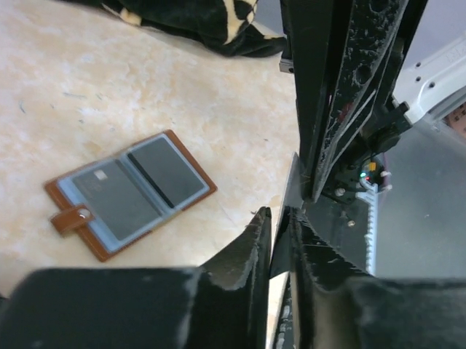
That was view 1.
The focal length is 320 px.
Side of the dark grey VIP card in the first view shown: left.
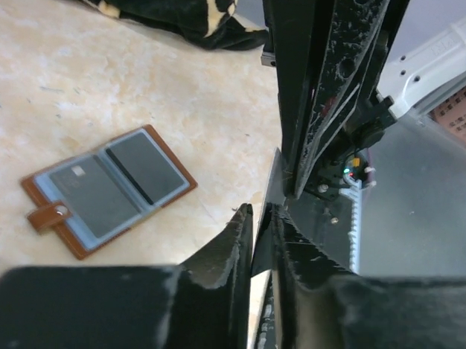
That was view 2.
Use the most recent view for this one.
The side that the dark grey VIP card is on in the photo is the left.
